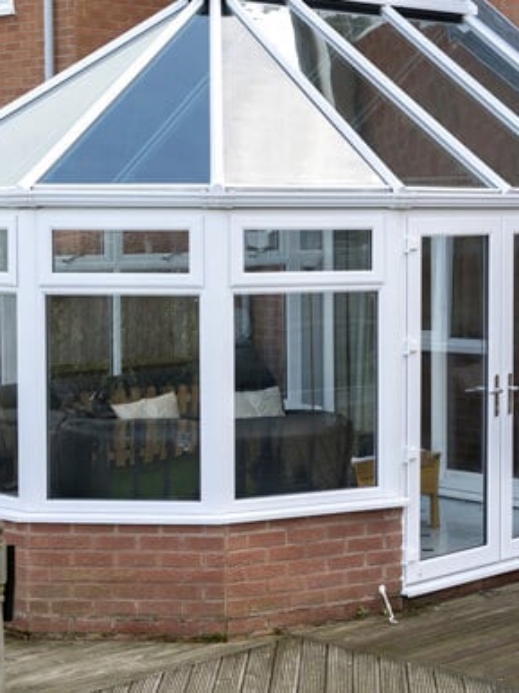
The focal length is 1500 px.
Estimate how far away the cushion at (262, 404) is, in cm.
795.7
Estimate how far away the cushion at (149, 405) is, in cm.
792.2
